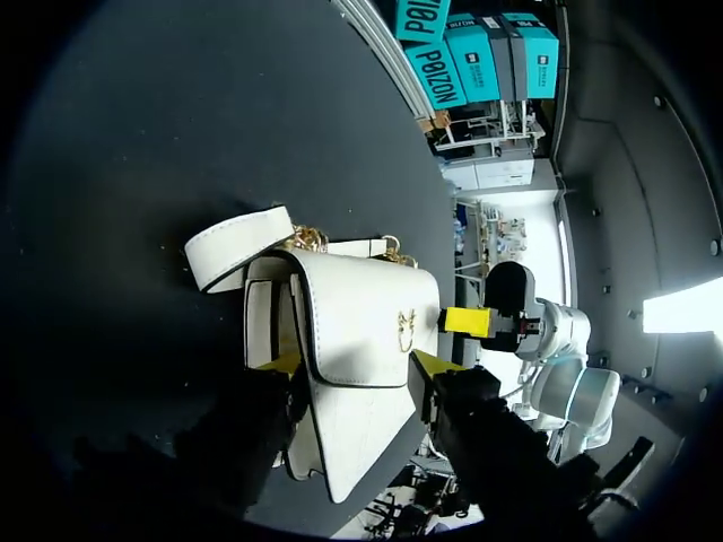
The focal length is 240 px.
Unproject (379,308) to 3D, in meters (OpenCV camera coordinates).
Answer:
(0.010, 0.022, 0.130)

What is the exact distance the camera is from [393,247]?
10.54 inches

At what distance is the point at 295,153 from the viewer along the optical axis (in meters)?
0.15

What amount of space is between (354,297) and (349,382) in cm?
4.0

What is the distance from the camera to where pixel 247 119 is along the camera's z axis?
0.360 feet

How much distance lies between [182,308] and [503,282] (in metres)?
0.32

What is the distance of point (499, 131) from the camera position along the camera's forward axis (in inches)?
111.34

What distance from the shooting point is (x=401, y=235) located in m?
0.31

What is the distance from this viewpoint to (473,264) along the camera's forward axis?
4293 mm

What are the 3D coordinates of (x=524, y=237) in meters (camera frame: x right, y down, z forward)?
(3.548, -0.673, 4.283)

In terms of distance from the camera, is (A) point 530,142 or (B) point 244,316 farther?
(A) point 530,142

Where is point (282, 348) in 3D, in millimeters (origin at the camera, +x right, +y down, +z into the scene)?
(-38, 39, 108)

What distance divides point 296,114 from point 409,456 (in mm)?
517

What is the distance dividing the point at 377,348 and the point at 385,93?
1.231ft

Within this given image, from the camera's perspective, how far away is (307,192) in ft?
0.52

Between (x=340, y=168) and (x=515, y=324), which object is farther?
(x=515, y=324)

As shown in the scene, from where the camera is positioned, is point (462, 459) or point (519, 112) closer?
point (462, 459)

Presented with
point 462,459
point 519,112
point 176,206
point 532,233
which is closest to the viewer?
point 462,459

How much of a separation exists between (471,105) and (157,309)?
3540 mm

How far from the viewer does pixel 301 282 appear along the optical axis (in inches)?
3.54

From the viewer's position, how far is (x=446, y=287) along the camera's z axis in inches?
22.57

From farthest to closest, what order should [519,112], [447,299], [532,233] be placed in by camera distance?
1. [532,233]
2. [519,112]
3. [447,299]

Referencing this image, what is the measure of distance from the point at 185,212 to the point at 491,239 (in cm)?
532.7
